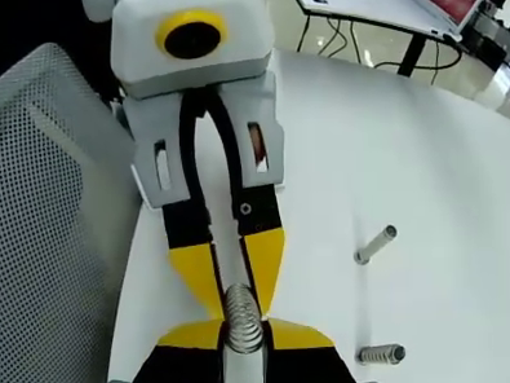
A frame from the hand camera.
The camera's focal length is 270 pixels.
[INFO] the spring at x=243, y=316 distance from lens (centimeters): 12
